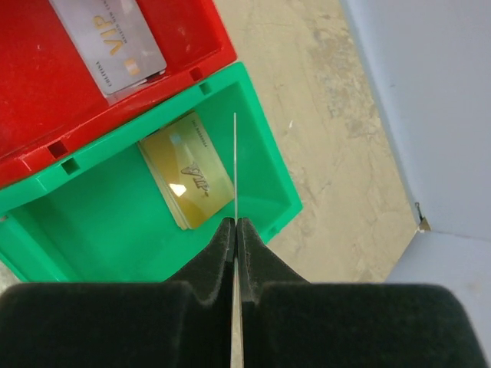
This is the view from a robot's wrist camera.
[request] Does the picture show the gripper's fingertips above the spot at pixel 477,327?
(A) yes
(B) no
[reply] A
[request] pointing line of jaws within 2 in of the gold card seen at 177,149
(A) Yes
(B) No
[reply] B
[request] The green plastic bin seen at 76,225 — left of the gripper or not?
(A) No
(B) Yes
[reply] B
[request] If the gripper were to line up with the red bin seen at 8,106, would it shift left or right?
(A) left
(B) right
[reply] A
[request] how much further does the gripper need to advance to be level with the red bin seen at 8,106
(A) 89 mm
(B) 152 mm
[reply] A
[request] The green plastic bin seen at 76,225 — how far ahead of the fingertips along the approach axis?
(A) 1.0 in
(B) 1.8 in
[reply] B
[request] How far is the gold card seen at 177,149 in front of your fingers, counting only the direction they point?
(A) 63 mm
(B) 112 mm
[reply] B
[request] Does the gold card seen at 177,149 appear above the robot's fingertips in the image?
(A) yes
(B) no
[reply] A
